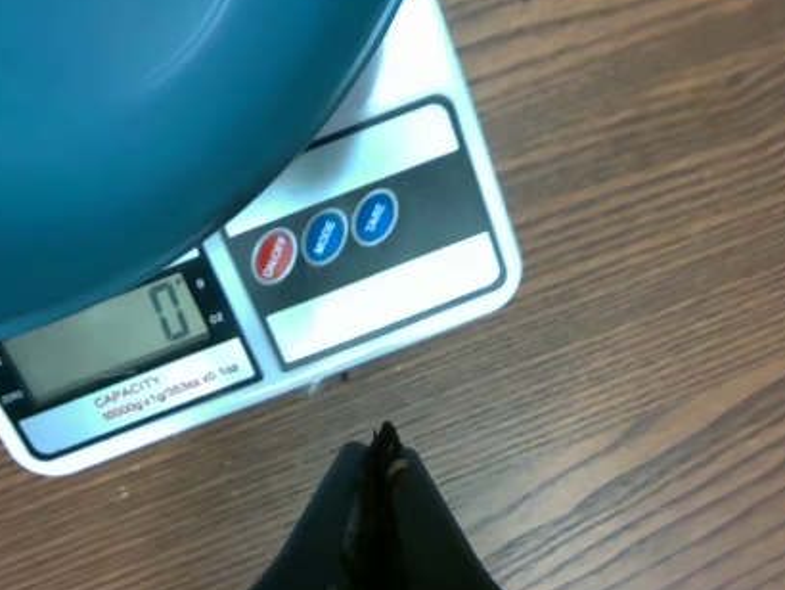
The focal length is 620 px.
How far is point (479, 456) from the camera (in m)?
0.196
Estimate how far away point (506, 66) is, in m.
0.182
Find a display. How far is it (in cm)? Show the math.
Pixel: (140, 324)
Edges: (22, 376), (196, 305)
Apparent size = sqrt((196 - 22)^2 + (376 - 305)^2) = 188 px
Physical size: about 5.1 cm
Depth = focal length * physical size / apparent size = 620 * 5.1 / 188 = 16.8 cm
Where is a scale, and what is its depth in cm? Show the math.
Pixel: (366, 257)
Edges: (49, 474), (478, 124)
Apparent size = sqrt((478 - 49)^2 + (474 - 124)^2) = 554 px
Physical size: about 15.3 cm
Depth = focal length * physical size / apparent size = 620 * 15.3 / 554 = 17.1 cm
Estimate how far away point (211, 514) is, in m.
0.192
